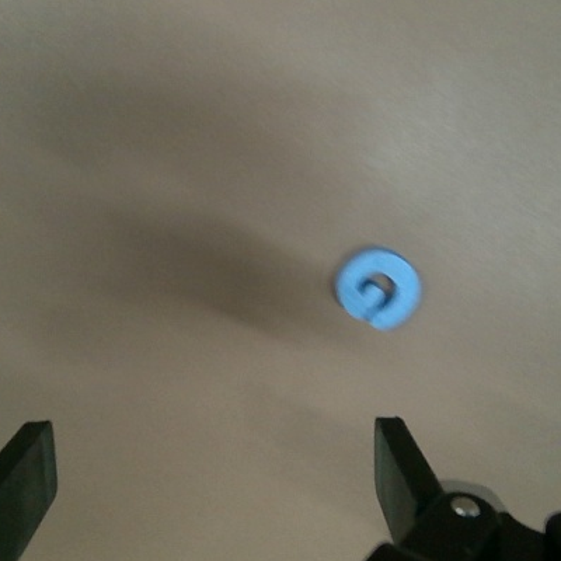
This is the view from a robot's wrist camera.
1. How much is the width of the small light-blue curled foam letter located at 376,289? (in centimetres) Leave out the unit.
3.4
2. How far away from the viewer does the small light-blue curled foam letter located at 376,289 sit? (in centimetres) Leave out the unit.
22.2
